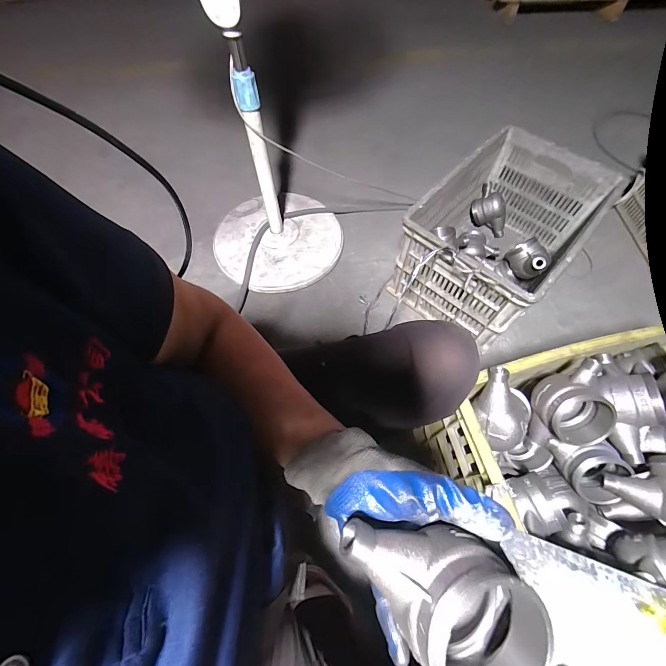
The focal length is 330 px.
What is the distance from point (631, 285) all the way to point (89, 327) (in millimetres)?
1283

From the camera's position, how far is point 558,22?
1124 millimetres

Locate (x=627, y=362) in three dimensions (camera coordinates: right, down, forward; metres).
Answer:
(0.497, 0.049, 0.562)

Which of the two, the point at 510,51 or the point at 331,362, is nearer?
the point at 331,362

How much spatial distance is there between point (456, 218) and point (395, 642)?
0.966m

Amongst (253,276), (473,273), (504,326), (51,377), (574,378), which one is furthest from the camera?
(253,276)

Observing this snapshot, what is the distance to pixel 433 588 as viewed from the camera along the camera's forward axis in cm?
20.7

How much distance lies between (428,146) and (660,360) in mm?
1157

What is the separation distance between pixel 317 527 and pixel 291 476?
49.2 cm

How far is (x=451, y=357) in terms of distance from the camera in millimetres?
371

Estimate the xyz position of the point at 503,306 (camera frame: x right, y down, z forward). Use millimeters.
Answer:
(345, -55, 674)

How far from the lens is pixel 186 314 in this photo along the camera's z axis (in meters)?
0.254

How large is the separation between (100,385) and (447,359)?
0.320m

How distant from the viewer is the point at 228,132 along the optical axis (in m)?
1.114

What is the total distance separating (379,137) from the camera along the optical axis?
1.318 meters

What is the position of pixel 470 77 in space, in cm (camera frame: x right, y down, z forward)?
(49.1, -91.3, 119.0)

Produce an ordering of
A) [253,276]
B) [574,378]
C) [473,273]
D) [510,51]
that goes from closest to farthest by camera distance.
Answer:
[574,378], [473,273], [253,276], [510,51]

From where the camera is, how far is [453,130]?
127.4 cm

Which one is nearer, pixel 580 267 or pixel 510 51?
pixel 580 267

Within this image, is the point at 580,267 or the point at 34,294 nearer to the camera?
the point at 34,294

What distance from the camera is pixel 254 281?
92.7cm

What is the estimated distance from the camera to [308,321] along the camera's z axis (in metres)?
0.934
